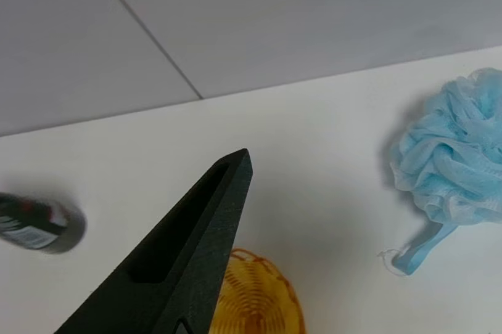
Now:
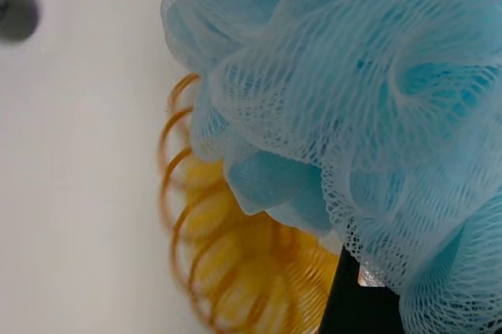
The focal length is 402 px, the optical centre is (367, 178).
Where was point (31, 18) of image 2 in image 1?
[79, 232]
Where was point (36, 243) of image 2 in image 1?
out of view
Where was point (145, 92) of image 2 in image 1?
hidden
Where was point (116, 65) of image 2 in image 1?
hidden
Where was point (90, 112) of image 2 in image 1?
hidden
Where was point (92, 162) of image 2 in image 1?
out of view
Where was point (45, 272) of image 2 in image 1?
out of view
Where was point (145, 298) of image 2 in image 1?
out of view
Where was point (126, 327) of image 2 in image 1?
out of view
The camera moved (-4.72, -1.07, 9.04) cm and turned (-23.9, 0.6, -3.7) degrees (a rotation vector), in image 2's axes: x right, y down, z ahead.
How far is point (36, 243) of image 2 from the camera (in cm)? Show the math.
Same point in image 1: out of view, so can't triangulate
Depth by eye ≈ 29.6 cm
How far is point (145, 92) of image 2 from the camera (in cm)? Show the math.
Same point in image 1: hidden, so can't triangulate
Depth by eye ≈ 28.9 cm
